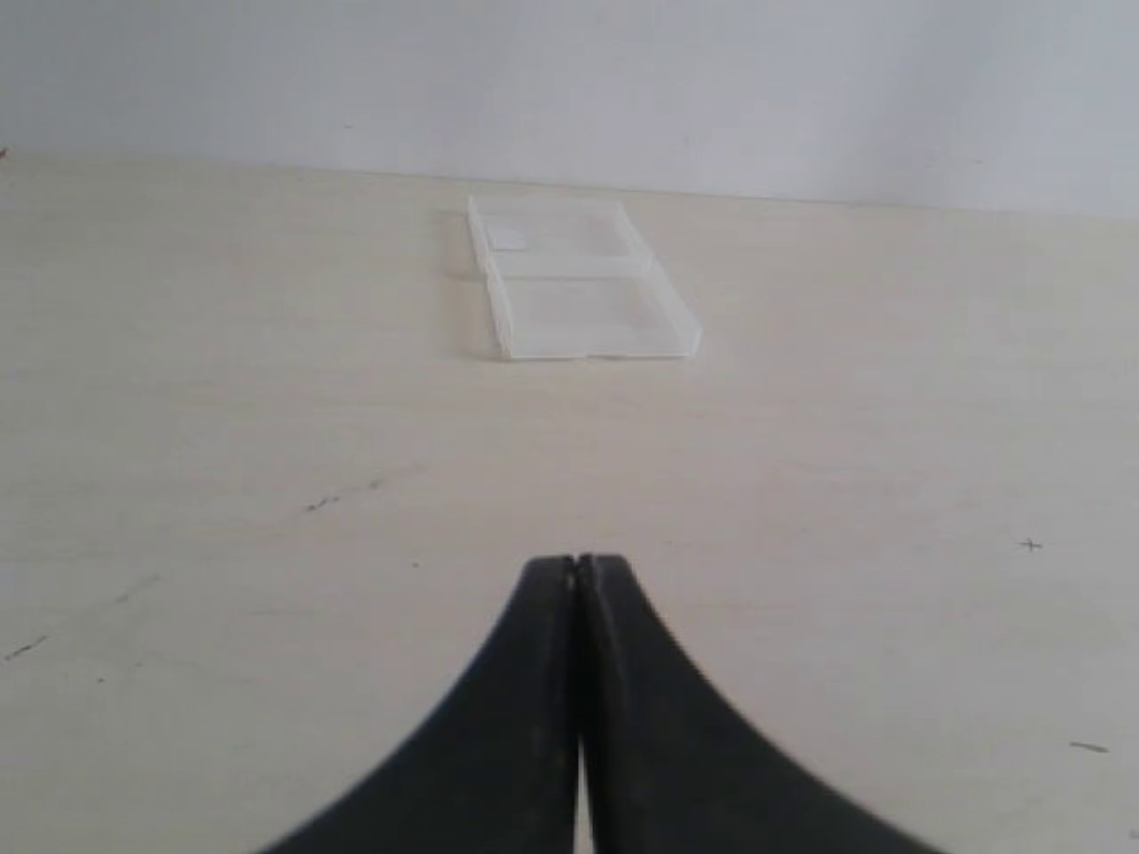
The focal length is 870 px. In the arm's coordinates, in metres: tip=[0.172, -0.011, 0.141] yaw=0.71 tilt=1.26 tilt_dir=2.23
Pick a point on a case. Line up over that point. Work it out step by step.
Case: at (575, 303)
Spot straight below the gripper: below the picture
Error right in the picture ≈ 0.034 m
Error up in the picture ≈ 0.369 m
Picture right, in the arm's axes = (cos(yaw), sin(yaw)) = (cos(0.71), sin(0.71)) = (0.758, 0.652)
Picture up, in the arm's axes = (-sin(yaw), cos(yaw)) = (-0.652, 0.758)
Move = error right × picture right + error up × picture up = 0.034 × (0.758, 0.652) + 0.369 × (-0.652, 0.758) = (-0.215, 0.302) m
New position = tip + move = (0.172, -0.011) + (-0.215, 0.302) = (-0.043, 0.291) m
Distance to move = √((-0.215)² + 0.302²) = 0.371 m
Already lined up (within 0.02 m)? 0.371 ≥ 0.02, so no
